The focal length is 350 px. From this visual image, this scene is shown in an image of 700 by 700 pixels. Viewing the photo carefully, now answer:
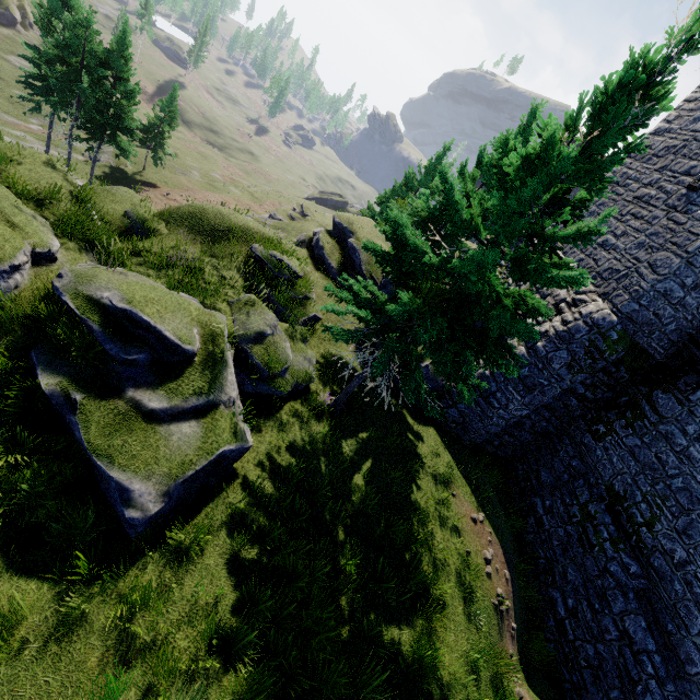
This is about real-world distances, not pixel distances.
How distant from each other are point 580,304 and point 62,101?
37.7 m

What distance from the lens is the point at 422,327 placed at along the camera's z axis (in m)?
7.95

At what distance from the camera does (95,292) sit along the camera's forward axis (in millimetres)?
8188

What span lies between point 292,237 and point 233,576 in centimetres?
3703

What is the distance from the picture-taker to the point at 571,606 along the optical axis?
41.1 ft

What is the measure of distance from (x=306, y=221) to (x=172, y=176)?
59.1 feet

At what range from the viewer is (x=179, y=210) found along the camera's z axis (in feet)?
53.0

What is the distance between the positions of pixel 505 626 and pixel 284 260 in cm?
1550

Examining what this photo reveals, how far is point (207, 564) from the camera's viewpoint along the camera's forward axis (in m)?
7.50

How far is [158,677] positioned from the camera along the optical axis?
5.90 meters

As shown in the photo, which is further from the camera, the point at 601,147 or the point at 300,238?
the point at 300,238

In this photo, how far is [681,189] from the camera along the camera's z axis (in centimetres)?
1421

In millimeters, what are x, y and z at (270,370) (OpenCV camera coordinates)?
(-2643, 674, 11664)

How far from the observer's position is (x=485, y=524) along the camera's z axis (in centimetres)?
1259

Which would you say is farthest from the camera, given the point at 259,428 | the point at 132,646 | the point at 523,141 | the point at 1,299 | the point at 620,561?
the point at 523,141

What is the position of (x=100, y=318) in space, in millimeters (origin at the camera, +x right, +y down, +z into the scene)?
(-5696, -710, 7977)

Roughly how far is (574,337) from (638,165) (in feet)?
34.5

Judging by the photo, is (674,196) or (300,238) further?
(300,238)

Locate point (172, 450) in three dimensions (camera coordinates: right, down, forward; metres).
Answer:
(-3.91, 2.20, 7.70)

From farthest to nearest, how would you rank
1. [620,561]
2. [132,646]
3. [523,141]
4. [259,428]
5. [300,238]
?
[300,238] > [523,141] > [620,561] > [259,428] > [132,646]

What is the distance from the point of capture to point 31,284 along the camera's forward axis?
8430 mm

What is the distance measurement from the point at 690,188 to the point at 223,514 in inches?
797

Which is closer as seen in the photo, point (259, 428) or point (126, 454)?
point (126, 454)
